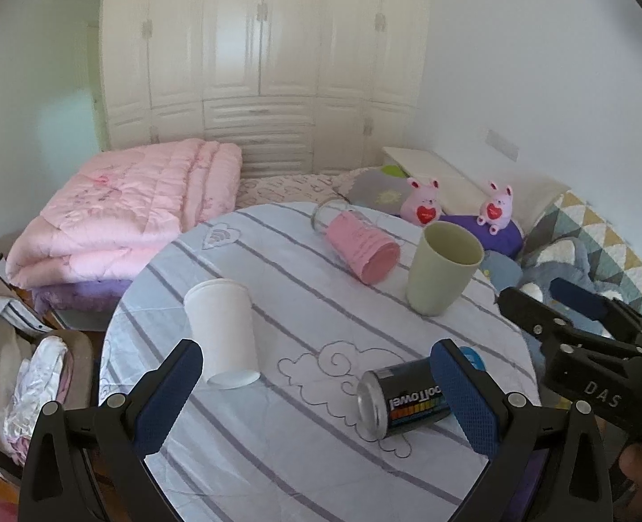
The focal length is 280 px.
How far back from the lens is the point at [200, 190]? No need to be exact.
Roughly 98cm
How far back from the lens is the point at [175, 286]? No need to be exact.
Roughly 33cm
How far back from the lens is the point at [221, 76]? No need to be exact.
Roughly 146cm
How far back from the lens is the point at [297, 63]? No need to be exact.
Roughly 150cm
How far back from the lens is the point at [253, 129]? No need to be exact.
Roughly 175cm
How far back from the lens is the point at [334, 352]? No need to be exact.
Roughly 28cm
